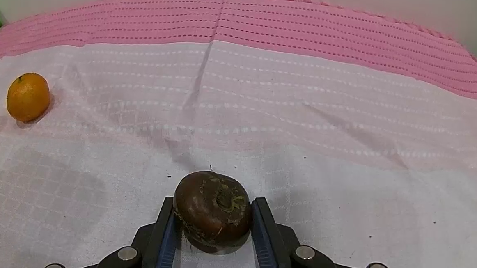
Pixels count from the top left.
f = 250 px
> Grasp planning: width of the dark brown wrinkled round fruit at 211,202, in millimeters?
About 32 mm.
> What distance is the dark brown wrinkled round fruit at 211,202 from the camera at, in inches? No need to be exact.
About 4 in.
